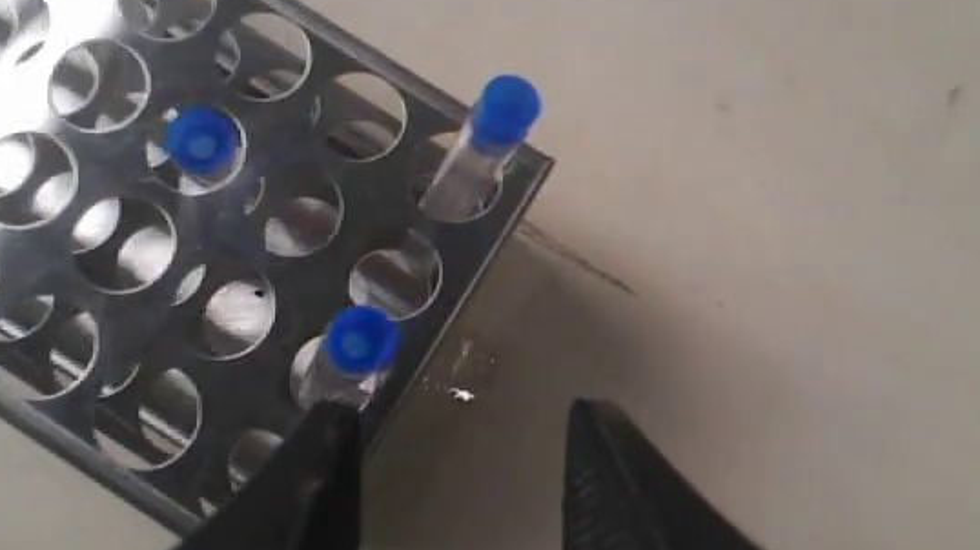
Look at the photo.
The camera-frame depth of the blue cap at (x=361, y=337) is 15 cm.
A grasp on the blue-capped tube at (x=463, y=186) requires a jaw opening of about 1 cm.
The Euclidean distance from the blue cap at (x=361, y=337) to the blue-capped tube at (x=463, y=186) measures 6 cm.
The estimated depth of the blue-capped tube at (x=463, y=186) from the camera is 20 cm.
